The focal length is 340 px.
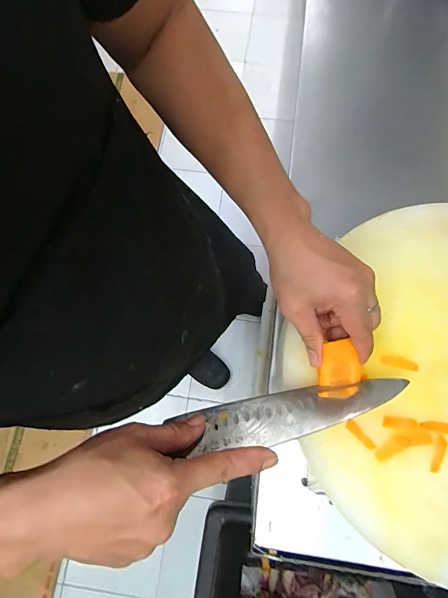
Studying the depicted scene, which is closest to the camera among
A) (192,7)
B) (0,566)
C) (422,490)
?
(0,566)

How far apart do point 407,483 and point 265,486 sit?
298mm

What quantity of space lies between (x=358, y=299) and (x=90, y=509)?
0.239 meters

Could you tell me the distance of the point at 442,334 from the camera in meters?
0.348

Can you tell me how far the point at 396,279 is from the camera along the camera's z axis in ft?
1.182

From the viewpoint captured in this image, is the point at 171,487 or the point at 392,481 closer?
the point at 171,487

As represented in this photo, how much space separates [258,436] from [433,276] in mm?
243

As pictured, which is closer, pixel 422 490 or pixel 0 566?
pixel 0 566

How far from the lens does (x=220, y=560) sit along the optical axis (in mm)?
934

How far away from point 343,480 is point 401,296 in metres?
0.188

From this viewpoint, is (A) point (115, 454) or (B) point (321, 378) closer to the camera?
(A) point (115, 454)

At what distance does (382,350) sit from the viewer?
0.351m

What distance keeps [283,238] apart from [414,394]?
8.09 inches

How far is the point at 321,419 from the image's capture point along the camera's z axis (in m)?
0.318

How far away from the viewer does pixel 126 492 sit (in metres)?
0.247

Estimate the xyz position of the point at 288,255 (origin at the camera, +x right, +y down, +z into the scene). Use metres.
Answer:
(0.057, -0.039, 0.294)

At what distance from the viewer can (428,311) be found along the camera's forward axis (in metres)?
0.353

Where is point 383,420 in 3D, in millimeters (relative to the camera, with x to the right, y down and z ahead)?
(155, 115, 339)

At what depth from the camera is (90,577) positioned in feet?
4.079

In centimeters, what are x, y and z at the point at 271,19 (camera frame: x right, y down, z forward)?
(24.3, -141.5, 158.5)

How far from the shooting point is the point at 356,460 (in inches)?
13.06

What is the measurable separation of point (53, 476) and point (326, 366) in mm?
228

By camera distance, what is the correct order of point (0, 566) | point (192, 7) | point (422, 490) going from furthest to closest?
1. point (422, 490)
2. point (192, 7)
3. point (0, 566)
